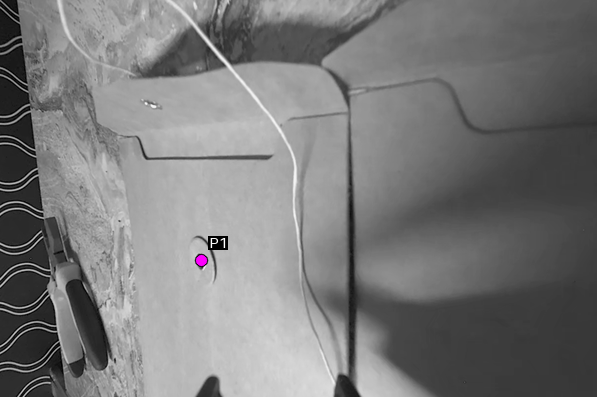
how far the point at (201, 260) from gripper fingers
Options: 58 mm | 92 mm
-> 92 mm
